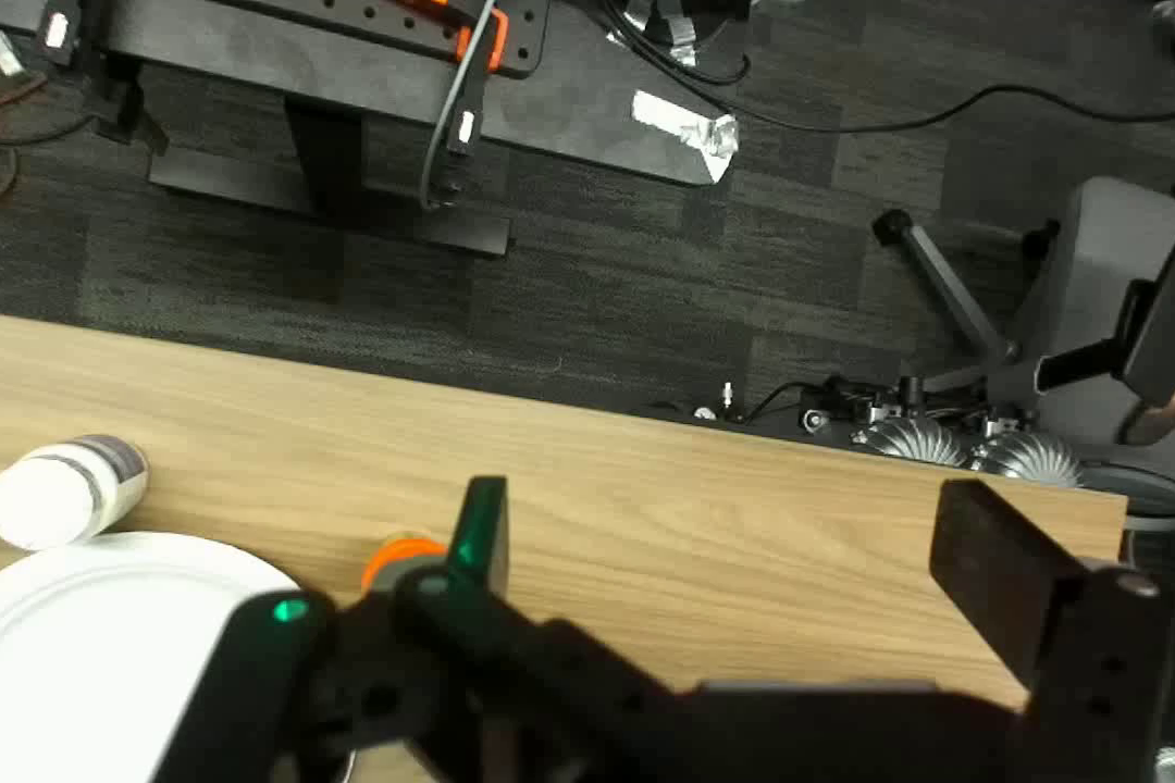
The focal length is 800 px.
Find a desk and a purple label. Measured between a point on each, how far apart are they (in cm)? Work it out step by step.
Desk: pixel (701, 522), depth ~ 50.7 cm
Purple label: pixel (121, 461), depth ~ 38.1 cm
Difference in the image plane ~ 30.1 cm
Depth difference = 50.7 - 38.1 = 12.6 cm
Total distance = sqrt(difference in the image plane**2 + depth difference**2) = sqrt(30.1**2 + 12.6**2) = 32.6 cm
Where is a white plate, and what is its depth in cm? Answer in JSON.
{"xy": [93, 665], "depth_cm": 42.2}
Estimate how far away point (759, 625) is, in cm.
52.2
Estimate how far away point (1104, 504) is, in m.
0.59
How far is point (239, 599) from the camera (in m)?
0.43
